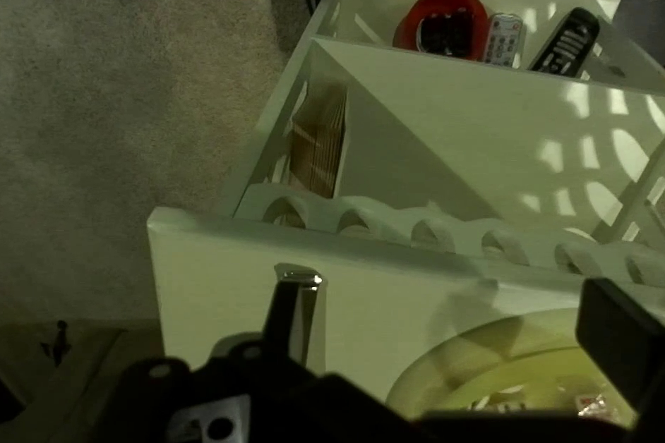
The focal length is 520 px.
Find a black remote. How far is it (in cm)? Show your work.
Pixel: (559, 61)
Edges: (553, 35), (585, 58)
Apparent size = sqrt((585 - 553)**2 + (58 - 35)**2) = 39 px
True size ~ 5.6 cm
Depth = focal length * true size / apparent size = 520 * 5.6 / 39 = 74.7 cm
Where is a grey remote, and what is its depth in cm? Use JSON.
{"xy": [506, 25], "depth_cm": 74.8}
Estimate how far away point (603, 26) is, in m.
0.727
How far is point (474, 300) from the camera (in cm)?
23.4
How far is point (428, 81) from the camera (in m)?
0.513
